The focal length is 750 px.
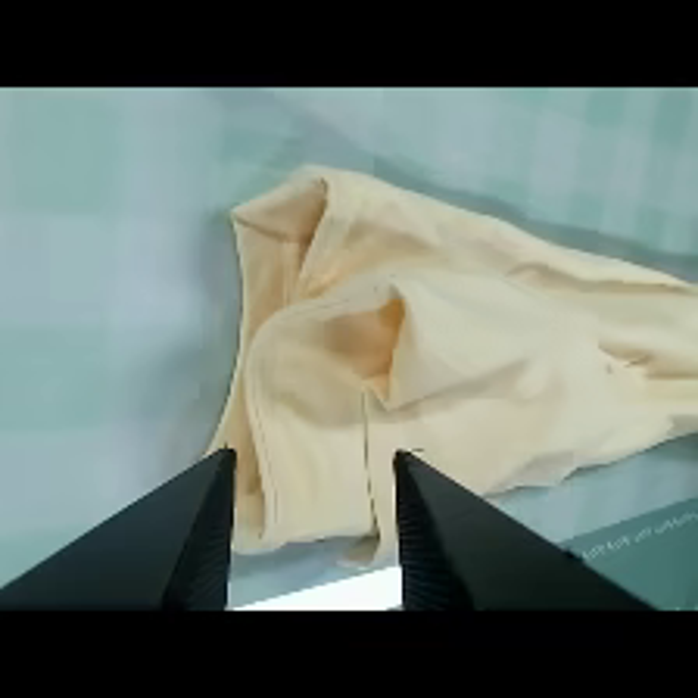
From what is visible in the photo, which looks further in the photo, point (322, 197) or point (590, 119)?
point (590, 119)

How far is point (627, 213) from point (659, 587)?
338 mm

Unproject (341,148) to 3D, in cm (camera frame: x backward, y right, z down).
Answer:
(-32.5, 0.7, -9.3)

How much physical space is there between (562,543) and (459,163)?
28.5 cm

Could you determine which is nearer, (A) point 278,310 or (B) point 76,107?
(B) point 76,107

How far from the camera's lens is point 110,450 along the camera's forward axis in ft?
0.945

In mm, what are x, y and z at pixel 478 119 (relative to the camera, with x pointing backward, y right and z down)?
(-373, 76, -120)

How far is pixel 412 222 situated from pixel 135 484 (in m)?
0.160

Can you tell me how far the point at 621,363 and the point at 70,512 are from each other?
347mm

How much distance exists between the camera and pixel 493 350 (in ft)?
1.136

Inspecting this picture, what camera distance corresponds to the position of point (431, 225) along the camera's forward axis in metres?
0.339

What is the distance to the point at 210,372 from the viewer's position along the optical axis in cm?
30.8

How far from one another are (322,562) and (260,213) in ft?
0.585

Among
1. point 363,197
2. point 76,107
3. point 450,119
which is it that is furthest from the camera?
point 450,119

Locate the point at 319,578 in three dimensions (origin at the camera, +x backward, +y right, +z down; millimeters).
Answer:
(-374, -3, 109)

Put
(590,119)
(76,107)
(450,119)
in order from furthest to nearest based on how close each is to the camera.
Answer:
(590,119), (450,119), (76,107)

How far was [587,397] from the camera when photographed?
1.367 feet

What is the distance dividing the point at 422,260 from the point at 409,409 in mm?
71

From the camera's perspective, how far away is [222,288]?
30.3 cm

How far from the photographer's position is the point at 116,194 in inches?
10.54

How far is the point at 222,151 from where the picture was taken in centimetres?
29.0

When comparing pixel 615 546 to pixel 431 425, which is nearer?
pixel 431 425

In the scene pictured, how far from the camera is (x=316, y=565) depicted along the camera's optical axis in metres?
0.371
